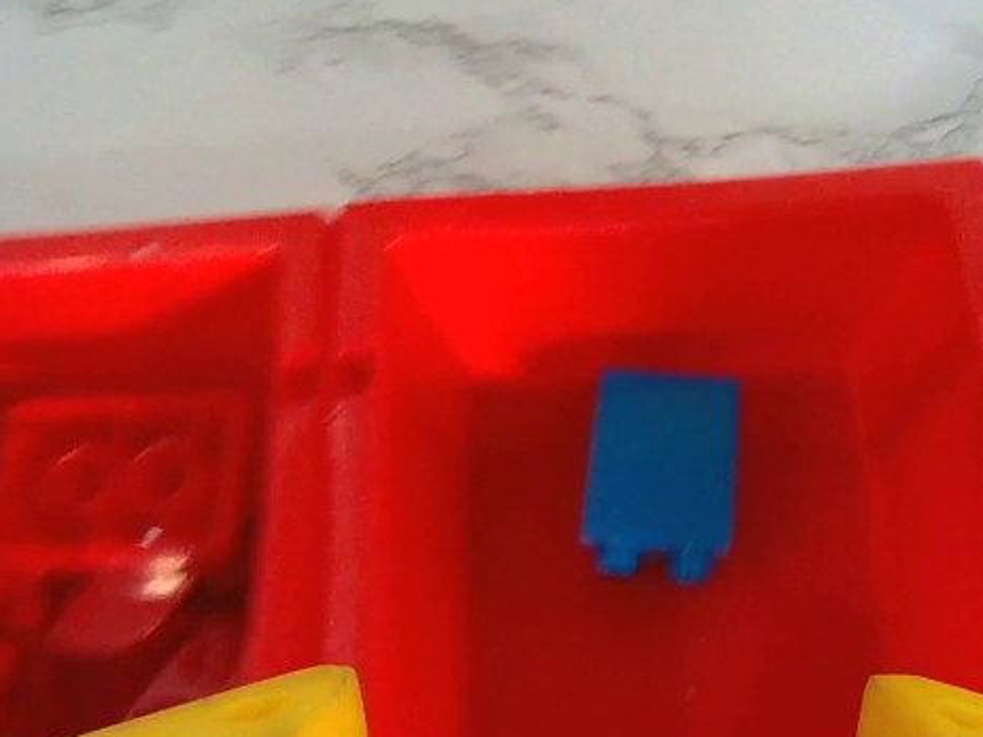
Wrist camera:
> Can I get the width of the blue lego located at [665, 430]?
31 mm
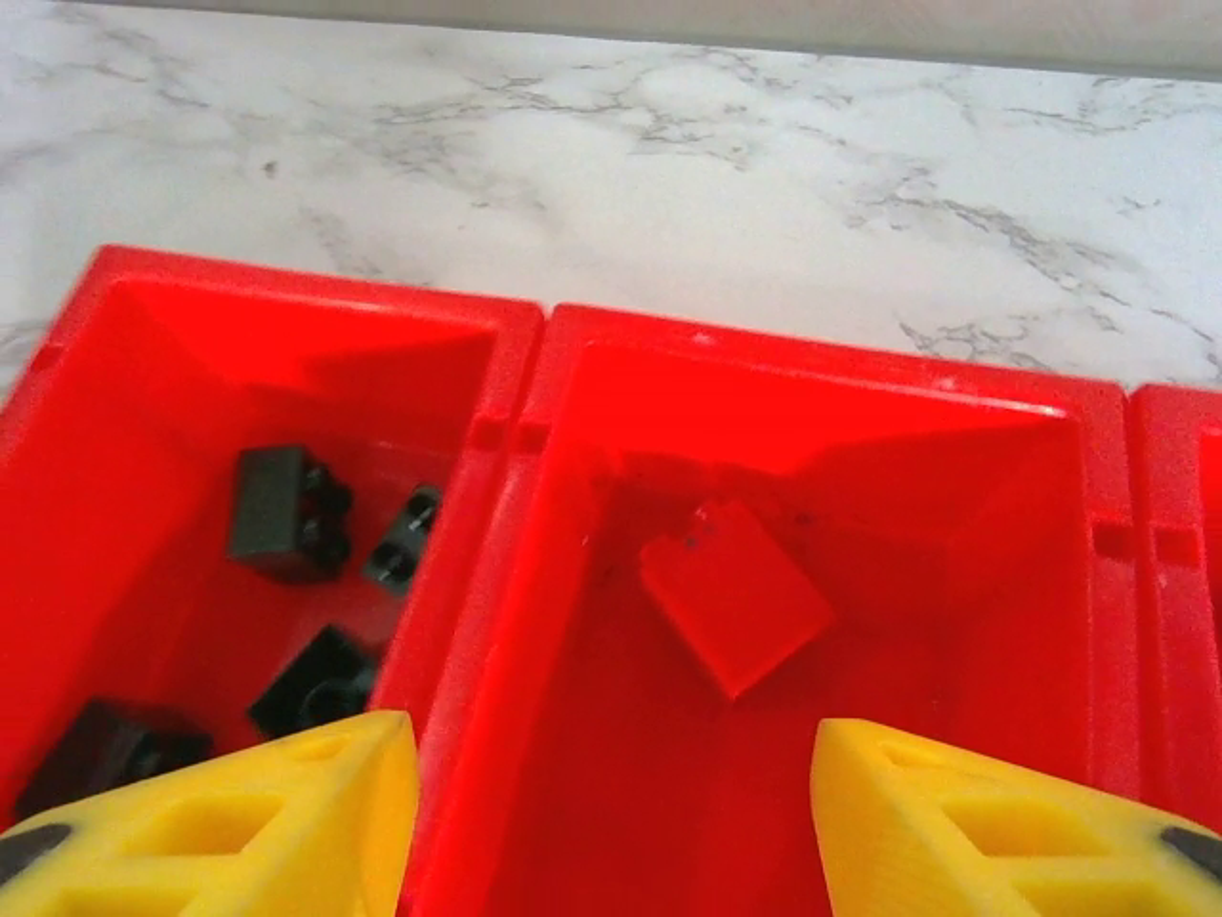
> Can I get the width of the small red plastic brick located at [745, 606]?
33 mm
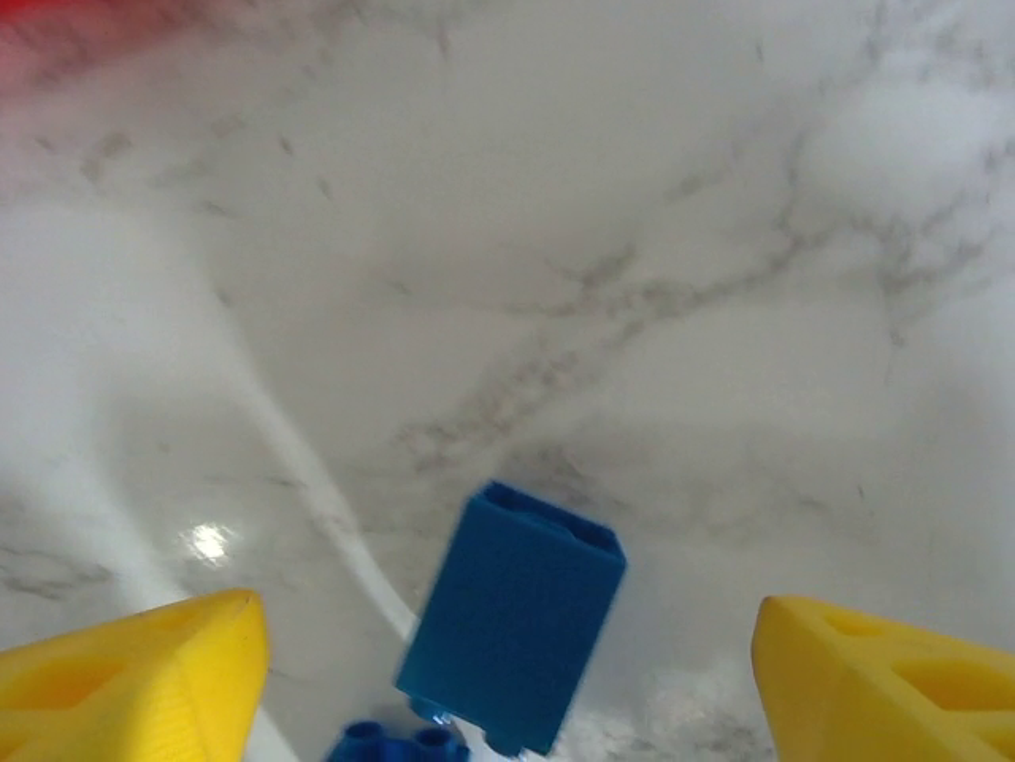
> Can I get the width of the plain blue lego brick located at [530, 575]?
31 mm
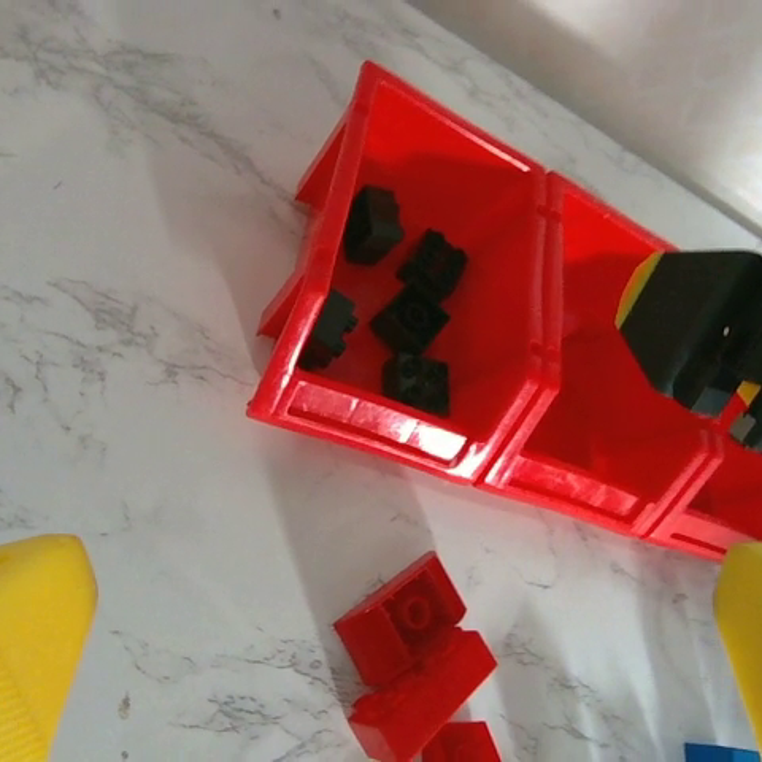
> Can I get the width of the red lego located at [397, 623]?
35 mm
